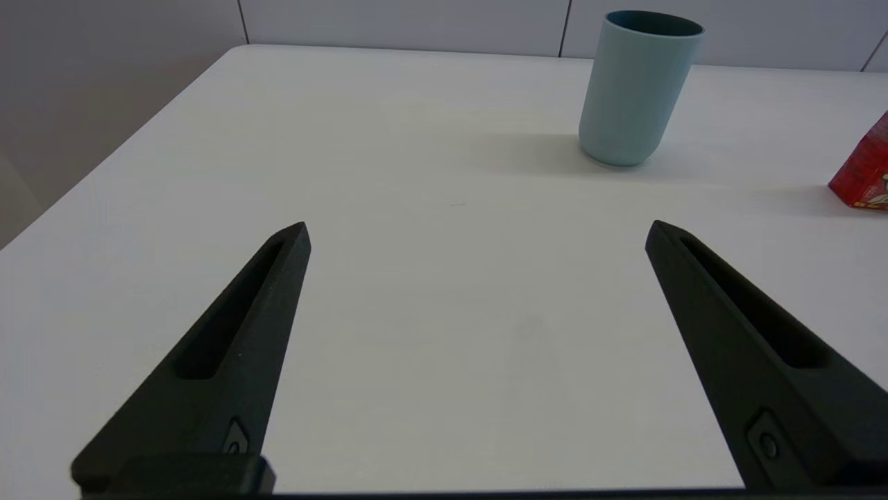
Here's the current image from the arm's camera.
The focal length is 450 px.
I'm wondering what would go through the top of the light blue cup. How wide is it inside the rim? Roughly 2.7 inches
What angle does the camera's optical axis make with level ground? Roughly 41 deg
